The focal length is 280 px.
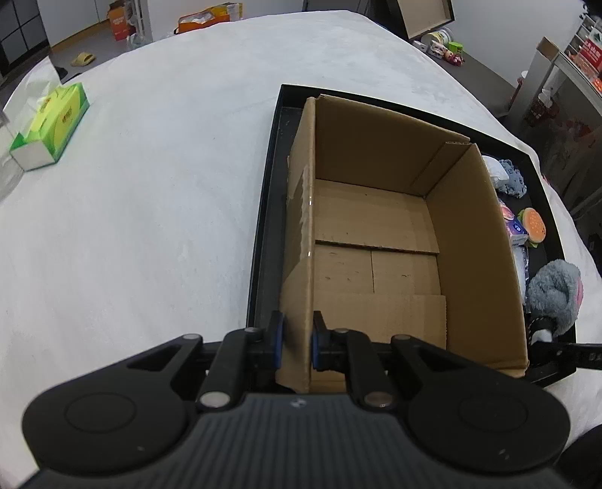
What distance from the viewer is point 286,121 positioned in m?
0.317

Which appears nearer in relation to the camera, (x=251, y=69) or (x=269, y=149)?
(x=269, y=149)

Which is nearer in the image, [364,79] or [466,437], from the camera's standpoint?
[466,437]

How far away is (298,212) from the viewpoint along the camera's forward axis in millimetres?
175

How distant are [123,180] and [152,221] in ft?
0.259

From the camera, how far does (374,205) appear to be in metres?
0.254

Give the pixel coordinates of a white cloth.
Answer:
[150,225]

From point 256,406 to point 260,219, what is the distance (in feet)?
0.591

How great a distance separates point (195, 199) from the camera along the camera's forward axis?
0.264 m

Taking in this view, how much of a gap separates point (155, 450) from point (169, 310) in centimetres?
19.5

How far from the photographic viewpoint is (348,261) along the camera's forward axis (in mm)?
231

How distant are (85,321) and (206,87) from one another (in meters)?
0.348

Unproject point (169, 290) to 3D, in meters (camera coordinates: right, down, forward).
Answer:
(-0.111, 0.035, 0.224)

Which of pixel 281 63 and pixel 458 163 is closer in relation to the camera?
pixel 458 163

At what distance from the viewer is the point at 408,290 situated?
0.231 meters

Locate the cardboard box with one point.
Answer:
[376, 225]

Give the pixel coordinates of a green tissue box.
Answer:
(52, 123)

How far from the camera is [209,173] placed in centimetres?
27.8

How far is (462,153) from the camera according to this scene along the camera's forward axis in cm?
20.5

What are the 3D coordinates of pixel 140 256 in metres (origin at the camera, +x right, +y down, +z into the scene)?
(-0.147, 0.006, 0.234)
